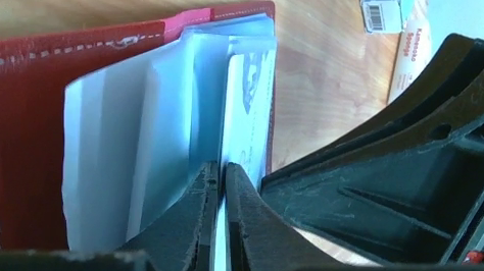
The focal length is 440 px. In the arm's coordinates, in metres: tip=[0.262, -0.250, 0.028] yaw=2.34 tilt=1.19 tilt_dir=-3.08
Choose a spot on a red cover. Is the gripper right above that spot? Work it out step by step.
Red cover: pixel (10, 75)
Spot straight below the gripper: (166, 162)
Error right in the image ≈ -0.064 m
Error up in the image ≈ 0.031 m
Image right, in the arm's axes = (cos(yaw), sin(yaw)) = (cos(2.34), sin(2.34)) = (-0.696, 0.718)
Image up, in the arm's axes = (-sin(yaw), cos(yaw)) = (-0.718, -0.696)
Move = error right · image right + error up · image up = -0.064 · (-0.696, 0.718) + 0.031 · (-0.718, -0.696) = (0.022, -0.068) m
Goal = tip + move = (0.262, -0.250) + (0.022, -0.068) = (0.284, -0.318) m
Distance to move = √(0.022² + (-0.068)²) = 0.071 m
Lined up (within 0.02 m)? 0.071 ≥ 0.02, so no
